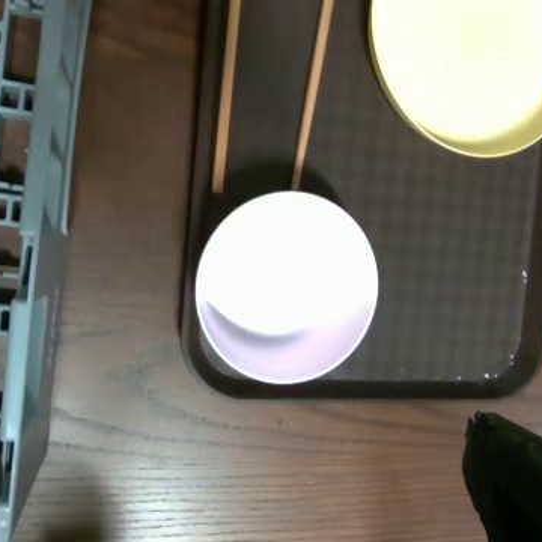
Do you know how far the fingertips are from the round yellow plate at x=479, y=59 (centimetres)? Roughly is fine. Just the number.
40
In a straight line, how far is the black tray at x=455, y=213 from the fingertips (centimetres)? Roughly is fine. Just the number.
35
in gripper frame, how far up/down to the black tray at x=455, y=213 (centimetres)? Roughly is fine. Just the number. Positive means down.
5
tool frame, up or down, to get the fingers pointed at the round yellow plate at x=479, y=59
up
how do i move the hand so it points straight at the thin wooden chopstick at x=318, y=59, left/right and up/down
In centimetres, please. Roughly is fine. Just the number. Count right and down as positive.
7, -6
